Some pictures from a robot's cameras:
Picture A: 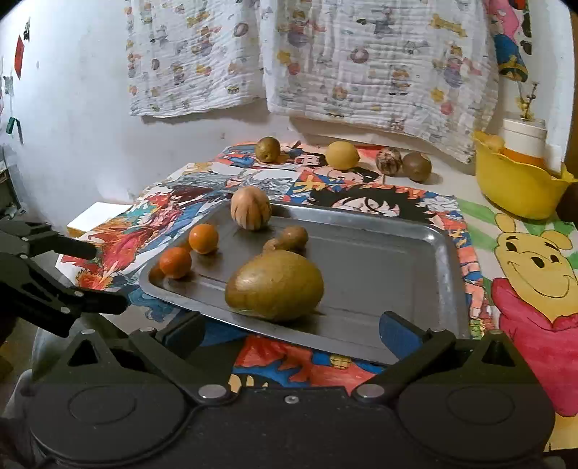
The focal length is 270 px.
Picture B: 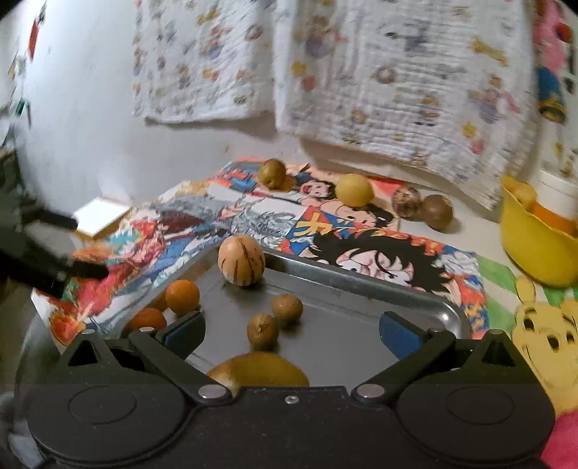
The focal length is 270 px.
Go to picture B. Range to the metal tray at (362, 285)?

I'd estimate 27.3cm.

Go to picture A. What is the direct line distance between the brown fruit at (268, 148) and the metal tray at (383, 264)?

The distance is about 35.0cm.

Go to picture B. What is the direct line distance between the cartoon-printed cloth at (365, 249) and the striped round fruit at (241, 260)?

Roughly 16.2cm.

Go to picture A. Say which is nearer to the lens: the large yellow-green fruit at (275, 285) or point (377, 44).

That's the large yellow-green fruit at (275, 285).

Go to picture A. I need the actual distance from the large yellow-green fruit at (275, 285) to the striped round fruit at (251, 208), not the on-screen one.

Estimated: 15.2cm.

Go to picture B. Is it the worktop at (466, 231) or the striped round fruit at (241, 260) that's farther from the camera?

The worktop is the farther one.

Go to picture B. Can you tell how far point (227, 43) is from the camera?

It's about 44.1cm away.

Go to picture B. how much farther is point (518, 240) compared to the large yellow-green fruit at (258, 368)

That's about 13.7cm.

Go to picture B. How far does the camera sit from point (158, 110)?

The depth is 61.3cm.

